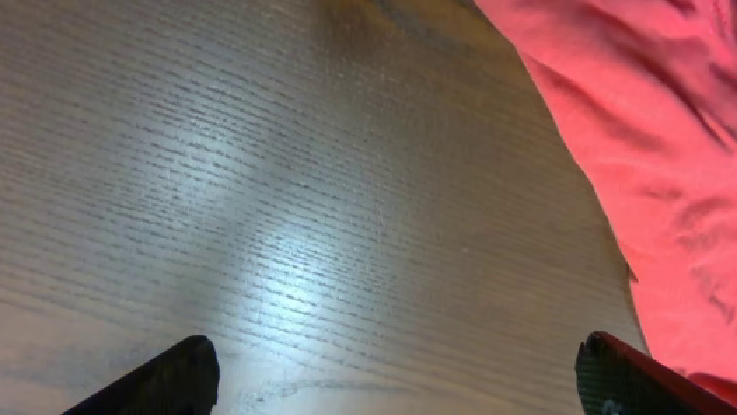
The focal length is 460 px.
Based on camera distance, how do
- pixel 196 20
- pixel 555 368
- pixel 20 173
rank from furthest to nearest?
pixel 555 368
pixel 20 173
pixel 196 20

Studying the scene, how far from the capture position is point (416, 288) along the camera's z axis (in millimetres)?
236

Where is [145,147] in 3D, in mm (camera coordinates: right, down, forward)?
(-91, -25, 192)

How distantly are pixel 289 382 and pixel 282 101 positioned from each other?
15.9 cm

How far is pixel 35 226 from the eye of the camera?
20.5 cm

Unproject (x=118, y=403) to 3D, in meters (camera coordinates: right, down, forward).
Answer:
(-0.036, 0.028, 0.068)

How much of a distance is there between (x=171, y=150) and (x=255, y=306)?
8.7 centimetres

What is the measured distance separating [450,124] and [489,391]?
0.176 meters

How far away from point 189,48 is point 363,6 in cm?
6.8

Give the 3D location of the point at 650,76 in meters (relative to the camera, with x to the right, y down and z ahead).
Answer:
(0.125, -0.058, 0.190)

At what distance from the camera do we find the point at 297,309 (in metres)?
0.236

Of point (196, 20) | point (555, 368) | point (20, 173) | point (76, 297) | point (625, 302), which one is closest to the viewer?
point (196, 20)

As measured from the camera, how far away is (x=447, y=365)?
26.4 centimetres

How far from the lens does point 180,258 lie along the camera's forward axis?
8.56 inches

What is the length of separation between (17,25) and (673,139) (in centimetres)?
27.5

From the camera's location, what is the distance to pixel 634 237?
0.232 m

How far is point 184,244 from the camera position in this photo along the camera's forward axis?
0.214 m

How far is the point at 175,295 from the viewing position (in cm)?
22.7

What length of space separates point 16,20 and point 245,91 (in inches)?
3.16

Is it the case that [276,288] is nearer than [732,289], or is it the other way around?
[276,288]

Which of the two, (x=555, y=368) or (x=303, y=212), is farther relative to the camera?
(x=555, y=368)

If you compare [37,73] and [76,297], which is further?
[76,297]

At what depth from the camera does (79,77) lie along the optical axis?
17.7cm
